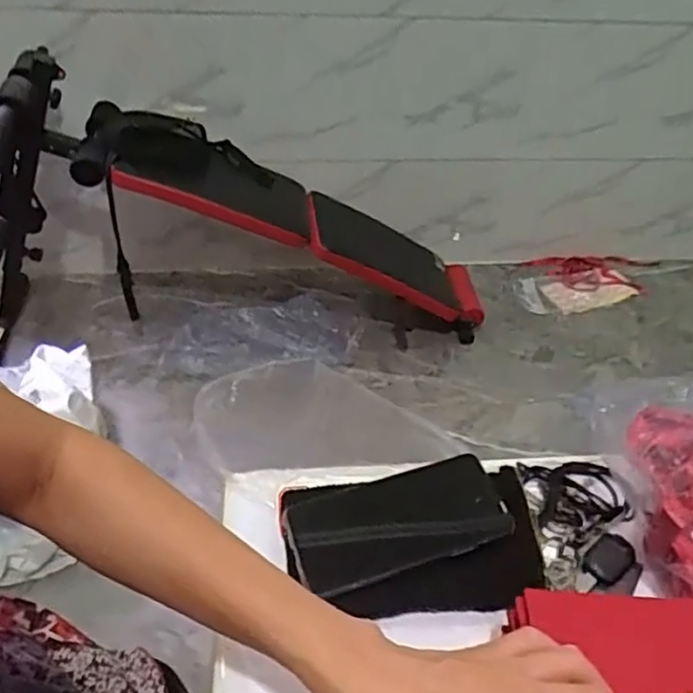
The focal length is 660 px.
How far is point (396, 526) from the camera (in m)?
0.516
